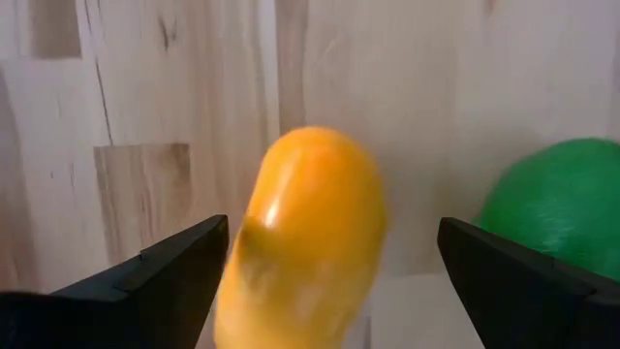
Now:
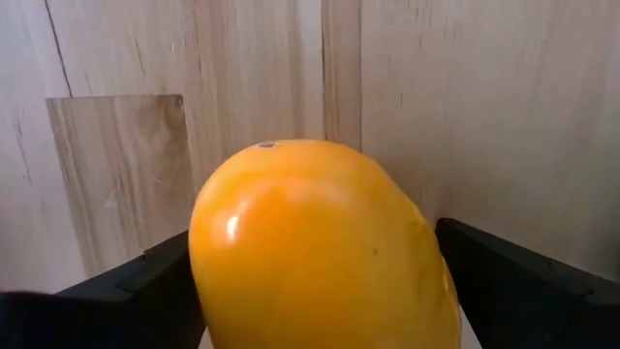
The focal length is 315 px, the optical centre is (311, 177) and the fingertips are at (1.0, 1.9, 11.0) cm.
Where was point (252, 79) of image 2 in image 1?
[235, 133]
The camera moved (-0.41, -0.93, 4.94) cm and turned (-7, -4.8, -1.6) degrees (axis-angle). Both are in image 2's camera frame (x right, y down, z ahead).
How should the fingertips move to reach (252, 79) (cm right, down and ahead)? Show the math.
Same point in image 1: (235, 133)
Lens distortion: small, but there's too little parallax to triangulate reliably
Estimated depth ≈ 9.5 cm
Right of the camera = (x − centre x) × depth ÷ focal length = (252 − 311) × 9.5 ÷ 315 = -1.8 cm
Down from the camera = (y − centre y) × depth ÷ focal length = (79 − 177) × 9.5 ÷ 315 = -3.0 cm
From the fingertips = (right, down, depth) − fingertips = (-1.8, -3.0, 9.5) − (1.0, 1.9, 11.0) = (-2.8, -4.9, -1.5) cm
Is that point where the fingertips would close? no
